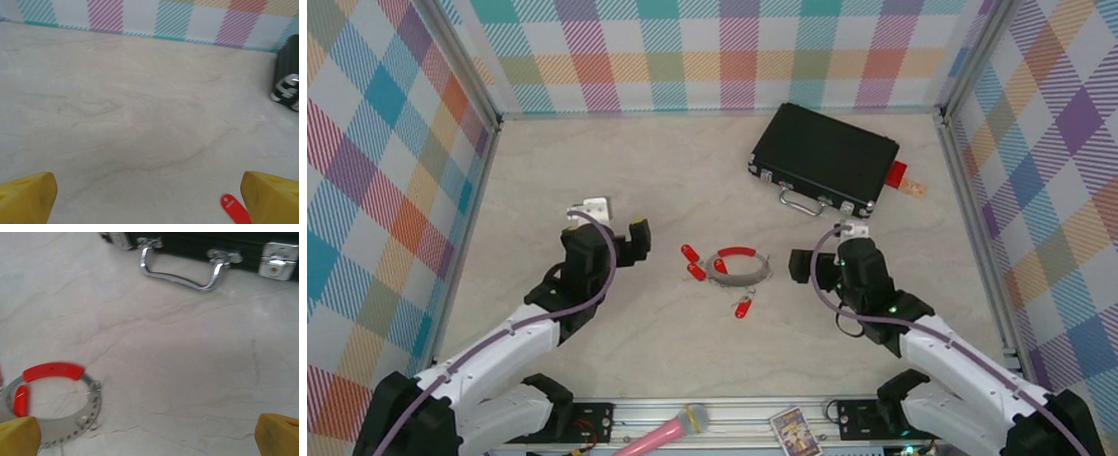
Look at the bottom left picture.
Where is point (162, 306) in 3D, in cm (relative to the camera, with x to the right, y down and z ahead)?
(1.5, -4.4, 25.6)

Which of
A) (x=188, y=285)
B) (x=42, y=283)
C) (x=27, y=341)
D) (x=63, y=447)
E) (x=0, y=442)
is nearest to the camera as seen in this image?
(x=0, y=442)

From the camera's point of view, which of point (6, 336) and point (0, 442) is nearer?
point (0, 442)

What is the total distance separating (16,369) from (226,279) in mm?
283

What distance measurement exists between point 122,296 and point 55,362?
118 mm

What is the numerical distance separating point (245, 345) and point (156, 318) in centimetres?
9.8

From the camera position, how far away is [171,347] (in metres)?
0.229

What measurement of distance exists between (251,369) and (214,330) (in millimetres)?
53

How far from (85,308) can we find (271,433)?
260mm

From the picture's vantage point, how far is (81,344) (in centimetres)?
26.5

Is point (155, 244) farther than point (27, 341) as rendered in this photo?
No

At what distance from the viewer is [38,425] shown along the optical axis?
91 millimetres

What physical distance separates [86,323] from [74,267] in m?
0.117

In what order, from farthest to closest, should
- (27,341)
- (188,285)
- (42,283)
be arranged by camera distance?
(42,283) → (27,341) → (188,285)

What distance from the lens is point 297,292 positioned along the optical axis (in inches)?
8.56

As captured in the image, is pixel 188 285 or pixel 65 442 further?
pixel 188 285

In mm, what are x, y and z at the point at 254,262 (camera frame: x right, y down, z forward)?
(104, -80, 217)

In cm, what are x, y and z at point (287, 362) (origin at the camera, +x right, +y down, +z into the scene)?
(12.1, 1.6, 19.1)

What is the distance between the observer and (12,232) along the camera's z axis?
453mm

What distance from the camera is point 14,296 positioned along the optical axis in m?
0.350

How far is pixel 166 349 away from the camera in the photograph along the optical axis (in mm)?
230

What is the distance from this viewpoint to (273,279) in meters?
0.232

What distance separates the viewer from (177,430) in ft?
0.629
